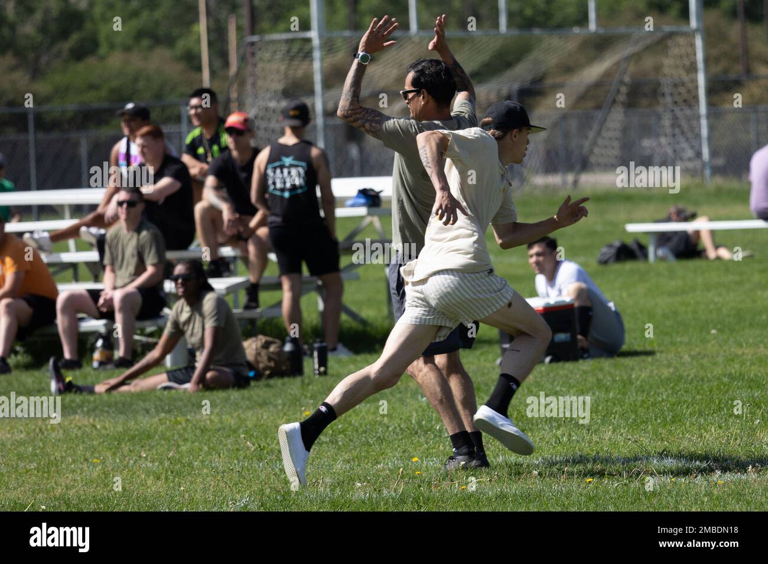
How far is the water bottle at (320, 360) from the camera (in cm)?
1032.0
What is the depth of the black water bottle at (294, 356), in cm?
1049.2
